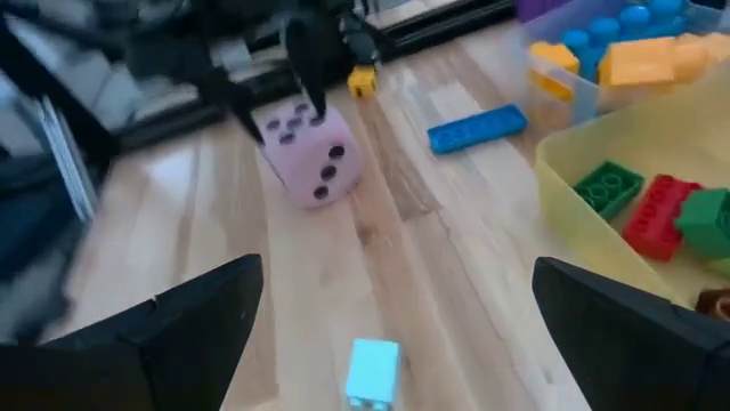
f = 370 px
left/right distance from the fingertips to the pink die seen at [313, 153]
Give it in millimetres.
left by 60 millimetres

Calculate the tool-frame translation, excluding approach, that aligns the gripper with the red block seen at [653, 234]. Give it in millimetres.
right by 190 millimetres, down by 53 millimetres

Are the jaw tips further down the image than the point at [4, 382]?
no

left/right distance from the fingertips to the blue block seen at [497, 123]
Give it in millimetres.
right by 124 millimetres

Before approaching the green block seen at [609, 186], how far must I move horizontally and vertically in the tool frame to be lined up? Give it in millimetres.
right by 179 millimetres, down by 30 millimetres

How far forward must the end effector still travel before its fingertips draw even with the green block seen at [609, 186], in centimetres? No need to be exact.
18 centimetres

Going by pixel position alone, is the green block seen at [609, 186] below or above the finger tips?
above

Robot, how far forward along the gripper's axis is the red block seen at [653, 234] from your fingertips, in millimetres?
139 millimetres

